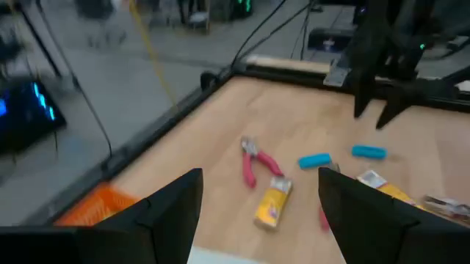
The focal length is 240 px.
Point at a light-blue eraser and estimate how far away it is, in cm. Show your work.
Pixel: (309, 161)
Edge pixels: (299, 164), (330, 157)
Apparent span = sqrt((330 - 299)^2 + (164 - 157)^2) = 32 px
Real span ≈ 5.9 cm
Depth = focal length * real span / apparent span = 240 * 5.9 / 32 = 44.2 cm
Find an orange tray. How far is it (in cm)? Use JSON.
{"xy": [105, 202], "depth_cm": 37.2}
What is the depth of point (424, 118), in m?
0.524
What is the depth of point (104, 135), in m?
2.059
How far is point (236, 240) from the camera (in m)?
0.343
